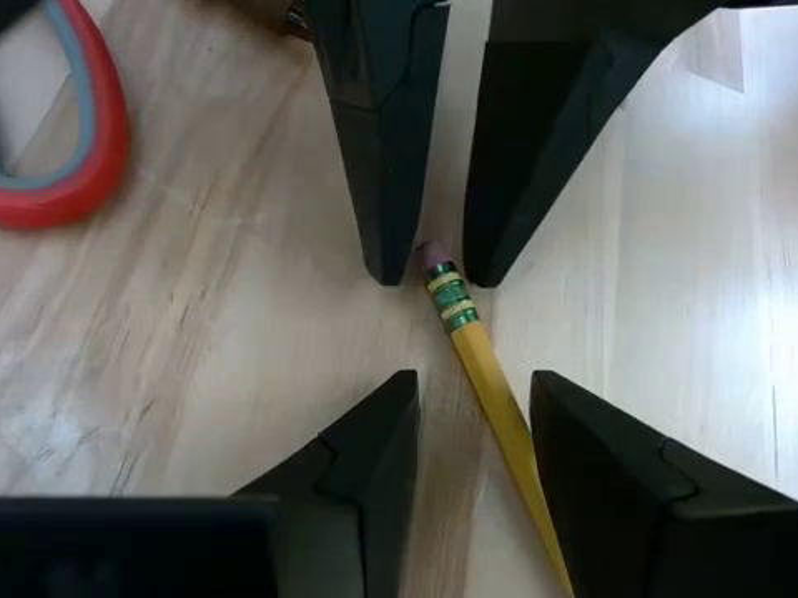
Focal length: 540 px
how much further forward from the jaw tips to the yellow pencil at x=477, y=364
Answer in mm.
7
